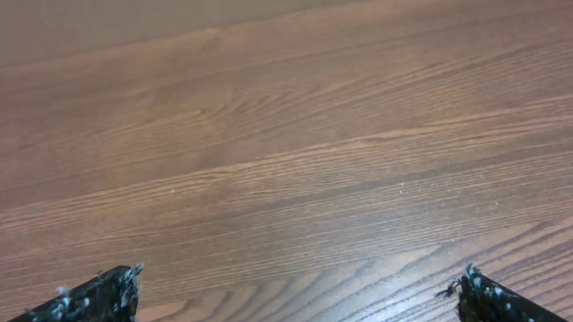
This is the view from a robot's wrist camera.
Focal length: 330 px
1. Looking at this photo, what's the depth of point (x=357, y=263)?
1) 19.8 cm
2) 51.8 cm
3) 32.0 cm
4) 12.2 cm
3
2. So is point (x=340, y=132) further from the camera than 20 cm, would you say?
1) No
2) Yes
2
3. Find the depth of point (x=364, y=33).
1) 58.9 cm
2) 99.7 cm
1
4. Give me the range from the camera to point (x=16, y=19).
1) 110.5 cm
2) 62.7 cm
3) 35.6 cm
2
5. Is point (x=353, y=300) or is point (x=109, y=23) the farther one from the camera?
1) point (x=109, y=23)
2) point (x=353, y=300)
1
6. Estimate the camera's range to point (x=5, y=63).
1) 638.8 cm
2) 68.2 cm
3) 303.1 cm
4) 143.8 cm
2
